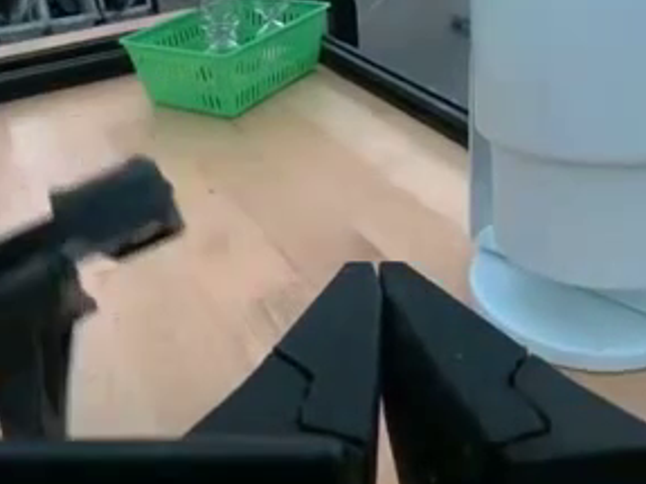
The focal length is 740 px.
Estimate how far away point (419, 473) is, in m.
0.079
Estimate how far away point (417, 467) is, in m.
0.080
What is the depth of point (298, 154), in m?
0.511
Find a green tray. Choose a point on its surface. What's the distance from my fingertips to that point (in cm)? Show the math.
Where the fingertips would meet: pixel (375, 296), depth ≈ 10.9 cm
Green tray: pixel (205, 82), depth ≈ 56.4 cm
Forward = object depth − fingertip depth = 56.4 − 10.9 = 45.5 cm
Right of the fingertips ≈ -8.5 cm
Down from the fingertips ≈ -8.6 cm
Straight-line distance = √(forward² + right² + down²) = √(45.5² + (-8.5)² + (-8.6)²) = 47.1 cm
